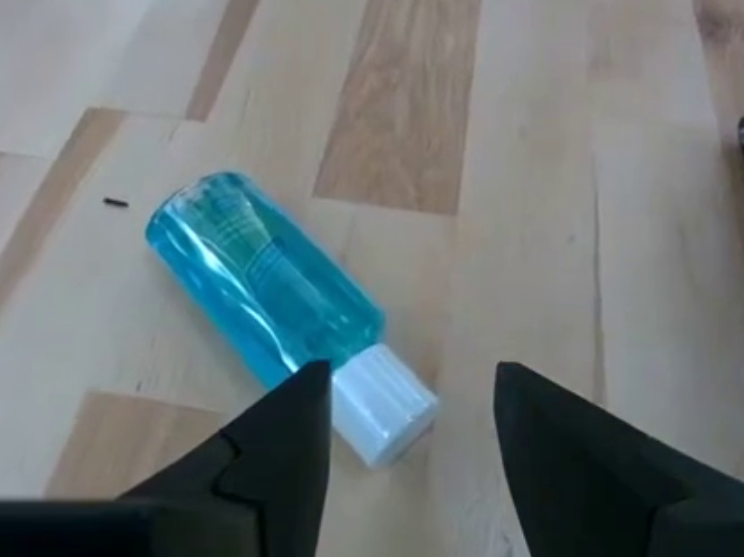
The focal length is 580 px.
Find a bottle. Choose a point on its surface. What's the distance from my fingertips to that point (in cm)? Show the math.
Where the fingertips would meet: pixel (414, 383), depth ≈ 10.9 cm
Bottle: pixel (296, 316), depth ≈ 13.9 cm
Forward = object depth - fingertip depth = 13.9 - 10.9 = 3.0 cm
Right of the fingertips ≈ -2.5 cm
Down from the fingertips ≈ -1.1 cm
Distance = √(forward² + right² + down²) = √(3.0² + (-2.5)² + (-1.1)²) = 4.1 cm
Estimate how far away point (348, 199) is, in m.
0.18
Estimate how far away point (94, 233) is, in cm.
17.6
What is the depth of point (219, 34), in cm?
22.5
